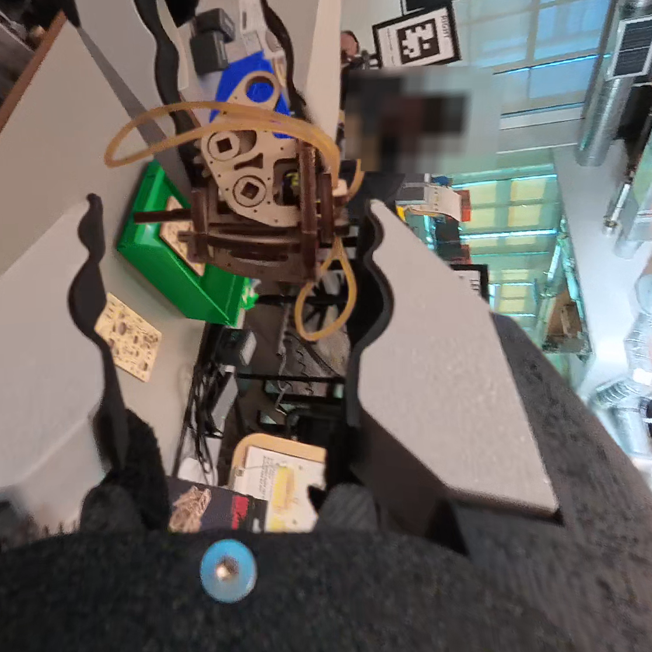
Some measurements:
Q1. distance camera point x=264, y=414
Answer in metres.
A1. around 3.060 m

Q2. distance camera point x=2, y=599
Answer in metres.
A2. around 0.047 m

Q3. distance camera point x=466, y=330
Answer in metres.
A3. around 0.093 m

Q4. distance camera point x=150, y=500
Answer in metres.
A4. around 0.524 m

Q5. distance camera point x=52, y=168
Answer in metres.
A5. around 0.546 m

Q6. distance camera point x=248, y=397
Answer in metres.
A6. around 2.888 m

